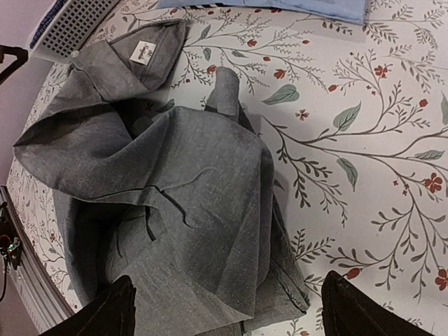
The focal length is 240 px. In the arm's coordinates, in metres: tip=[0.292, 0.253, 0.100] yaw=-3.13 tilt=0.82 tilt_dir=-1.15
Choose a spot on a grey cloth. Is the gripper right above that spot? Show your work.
Grey cloth: pixel (164, 183)
Going straight down, the gripper lands at: (253, 276)
Gap right in the picture ≈ -0.055 m
Gap up in the picture ≈ 0.059 m
Picture right, in the arm's axes = (cos(yaw), sin(yaw)) = (cos(-3.13), sin(-3.13)) = (-1.000, -0.012)
Picture up, in the arm's axes = (-sin(yaw), cos(yaw)) = (0.012, -1.000)
Move = gap right · picture right + gap up · picture up = -0.055 · (-1.000, -0.012) + 0.059 · (0.012, -1.000) = (0.056, -0.058) m
Goal = tip + move = (0.292, 0.253) + (0.056, -0.058) = (0.348, 0.195) m
Distance to move = √(0.056² + (-0.058)²) = 0.081 m
Lined up (within 0.02 m)? 0.081 ≥ 0.02, so no
